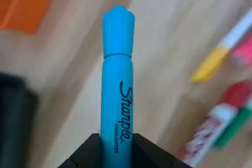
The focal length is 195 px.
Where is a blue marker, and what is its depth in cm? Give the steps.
Pixel: (117, 96)
Endpoints: (101, 110), (133, 111)
Size in the image = sqrt((133 - 101)^2 + (111 - 110)^2) = 32 px
Actual size: about 1.5 cm
Depth = focal length * actual size / size in the image = 195 * 1.5 / 32 = 9.1 cm
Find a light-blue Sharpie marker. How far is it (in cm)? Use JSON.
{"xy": [117, 114], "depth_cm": 9.1}
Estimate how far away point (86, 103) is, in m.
0.21
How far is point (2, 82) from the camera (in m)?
0.22
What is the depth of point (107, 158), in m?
0.09
